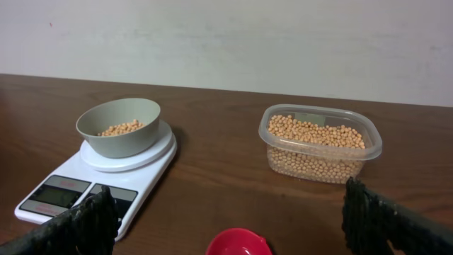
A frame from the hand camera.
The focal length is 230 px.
Are my finger tips less than 8.5 inches off from the bowl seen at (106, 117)? no
how far do the fingers have to go forward to get to the scale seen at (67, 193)
I need it in inches. 6.5 inches
Estimate the left/right move needed to align the gripper with the scale. I need it in inches. 8.3 inches to the left
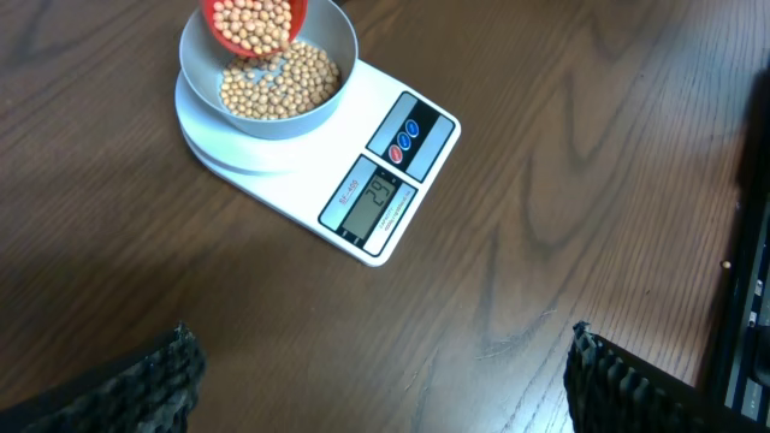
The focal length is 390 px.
Are my finger tips less than 20 inches off from the bowl seen at (271, 126)? yes
how far do the fingers have to go forward to get to the scale seen at (397, 156)
I need it in inches. 9.6 inches
Estimate the left/right move needed to align the gripper with the scale seen at (397, 156). I need it in inches. 0.3 inches to the right
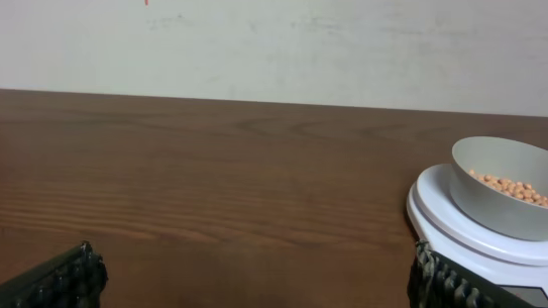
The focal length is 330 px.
Are my finger tips less than 5 inches off from the bowl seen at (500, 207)? no
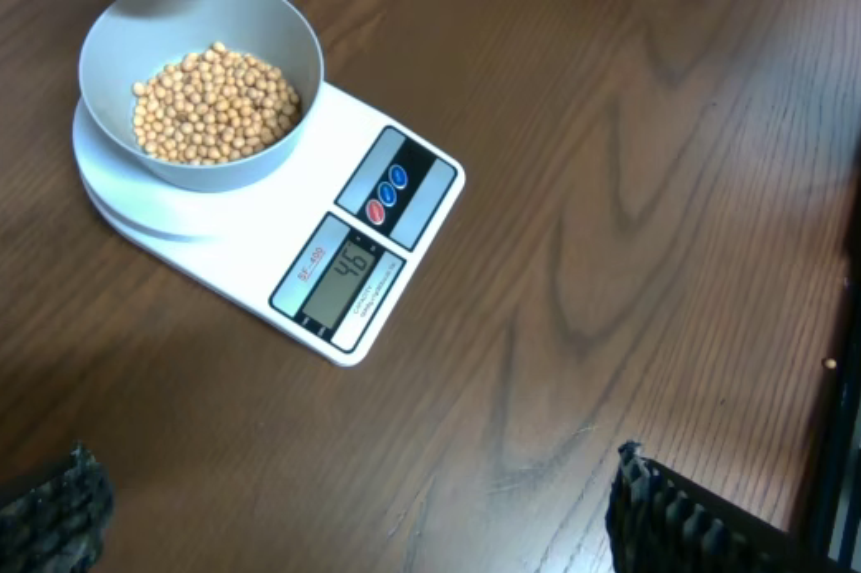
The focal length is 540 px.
Are my finger tips less than 8 inches off from the small round white bowl seen at (281, 40)? no
